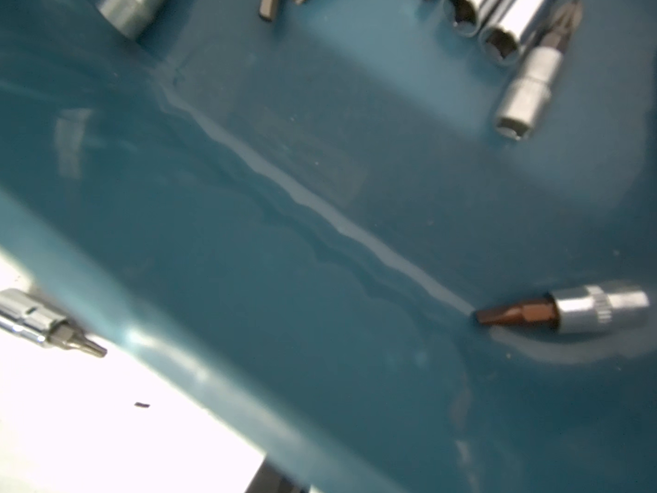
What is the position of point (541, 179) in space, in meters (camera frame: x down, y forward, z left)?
(-0.017, 0.081, -0.059)

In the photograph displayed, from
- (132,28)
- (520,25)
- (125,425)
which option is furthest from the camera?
(125,425)

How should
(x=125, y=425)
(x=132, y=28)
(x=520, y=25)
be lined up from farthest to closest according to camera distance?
(x=125, y=425) → (x=132, y=28) → (x=520, y=25)

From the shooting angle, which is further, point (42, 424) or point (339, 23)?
point (42, 424)

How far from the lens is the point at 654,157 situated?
0.074 m

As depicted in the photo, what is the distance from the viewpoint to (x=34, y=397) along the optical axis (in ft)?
0.397

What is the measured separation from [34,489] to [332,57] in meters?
0.174

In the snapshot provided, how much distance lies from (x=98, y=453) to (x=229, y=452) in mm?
49

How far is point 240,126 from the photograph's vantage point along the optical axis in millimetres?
95

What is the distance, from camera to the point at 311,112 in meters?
0.091

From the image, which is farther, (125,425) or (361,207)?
(125,425)

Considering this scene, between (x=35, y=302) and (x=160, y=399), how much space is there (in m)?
0.053

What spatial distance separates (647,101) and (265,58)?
0.342ft

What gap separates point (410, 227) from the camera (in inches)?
3.47

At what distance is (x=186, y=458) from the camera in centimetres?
11.0

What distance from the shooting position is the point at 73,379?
11.7cm

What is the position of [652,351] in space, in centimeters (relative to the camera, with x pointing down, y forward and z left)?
(2.7, 7.6, -8.9)

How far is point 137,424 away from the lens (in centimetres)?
11.3

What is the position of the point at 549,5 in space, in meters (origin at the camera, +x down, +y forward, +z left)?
(-0.058, 0.076, -0.057)

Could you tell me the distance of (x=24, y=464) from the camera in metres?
0.124

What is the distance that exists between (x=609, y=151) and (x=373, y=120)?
0.064 meters

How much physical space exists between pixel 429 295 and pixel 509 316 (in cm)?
2.1
